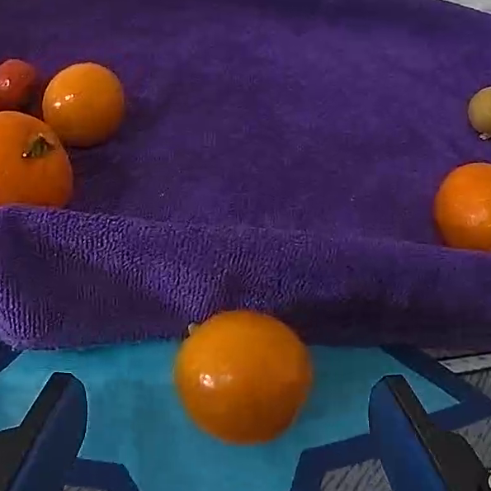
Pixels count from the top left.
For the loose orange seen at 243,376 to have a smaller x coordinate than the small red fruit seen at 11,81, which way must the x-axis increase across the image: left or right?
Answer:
left
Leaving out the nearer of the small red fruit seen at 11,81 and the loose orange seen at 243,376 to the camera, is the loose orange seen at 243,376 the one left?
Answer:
no
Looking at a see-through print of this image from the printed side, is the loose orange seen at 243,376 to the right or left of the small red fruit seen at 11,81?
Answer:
right
